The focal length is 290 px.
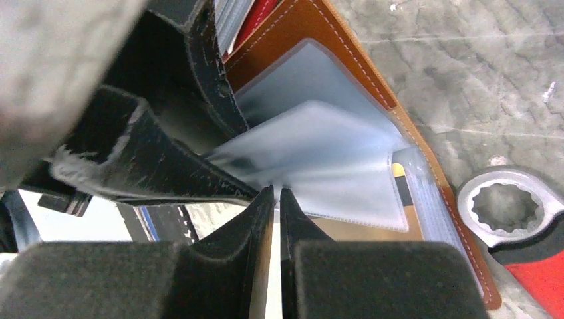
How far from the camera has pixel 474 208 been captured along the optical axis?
11.8 cm

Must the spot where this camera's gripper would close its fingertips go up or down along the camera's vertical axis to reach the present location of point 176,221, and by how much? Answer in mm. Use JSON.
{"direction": "down", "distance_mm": 40}

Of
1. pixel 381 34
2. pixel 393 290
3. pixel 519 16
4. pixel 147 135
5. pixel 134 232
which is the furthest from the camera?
pixel 134 232

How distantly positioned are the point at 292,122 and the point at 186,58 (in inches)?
1.91

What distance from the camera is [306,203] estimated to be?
0.141m

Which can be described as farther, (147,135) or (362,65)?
(362,65)

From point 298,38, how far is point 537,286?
12.9 centimetres

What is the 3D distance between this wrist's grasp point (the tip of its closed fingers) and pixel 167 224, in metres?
0.172

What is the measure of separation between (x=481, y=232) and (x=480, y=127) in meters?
0.042

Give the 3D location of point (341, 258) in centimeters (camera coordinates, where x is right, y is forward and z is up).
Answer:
(0.6, 3.2, -1.1)

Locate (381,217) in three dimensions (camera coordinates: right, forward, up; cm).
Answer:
(4.1, 12.5, -2.6)

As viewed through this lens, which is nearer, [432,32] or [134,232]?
[432,32]

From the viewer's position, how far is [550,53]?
9.6cm

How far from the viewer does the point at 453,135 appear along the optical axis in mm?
119

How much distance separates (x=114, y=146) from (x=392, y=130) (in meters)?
0.095

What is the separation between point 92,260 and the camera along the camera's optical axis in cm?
3.2

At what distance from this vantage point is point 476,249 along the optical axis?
4.86 inches

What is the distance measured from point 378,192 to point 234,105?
7.0cm

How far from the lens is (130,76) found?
87 millimetres

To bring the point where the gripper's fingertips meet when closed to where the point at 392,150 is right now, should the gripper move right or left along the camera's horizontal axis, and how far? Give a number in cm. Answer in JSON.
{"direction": "right", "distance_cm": 4.7}

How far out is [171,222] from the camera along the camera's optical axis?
0.271 meters

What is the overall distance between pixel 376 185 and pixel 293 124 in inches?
1.65

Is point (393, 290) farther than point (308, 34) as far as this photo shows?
No

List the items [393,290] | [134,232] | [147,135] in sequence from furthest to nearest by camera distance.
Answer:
[134,232] > [147,135] > [393,290]

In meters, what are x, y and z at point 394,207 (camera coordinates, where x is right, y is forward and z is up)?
(0.044, 0.119, -0.021)

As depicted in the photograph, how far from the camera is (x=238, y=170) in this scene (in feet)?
0.466

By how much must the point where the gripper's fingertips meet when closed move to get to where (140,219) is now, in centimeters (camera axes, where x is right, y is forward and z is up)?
(-14.5, 14.6, -4.5)
